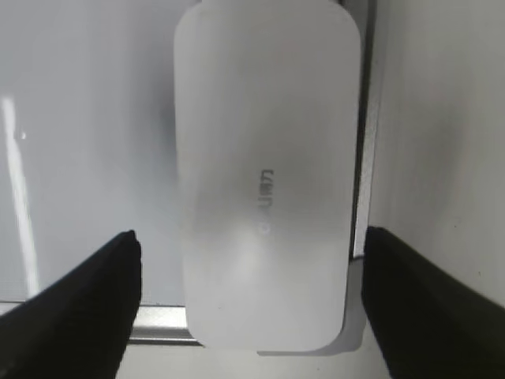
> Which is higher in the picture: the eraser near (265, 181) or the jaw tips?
the eraser near (265, 181)
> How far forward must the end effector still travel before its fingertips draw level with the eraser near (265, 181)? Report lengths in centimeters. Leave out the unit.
3.0
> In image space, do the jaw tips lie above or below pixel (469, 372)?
above
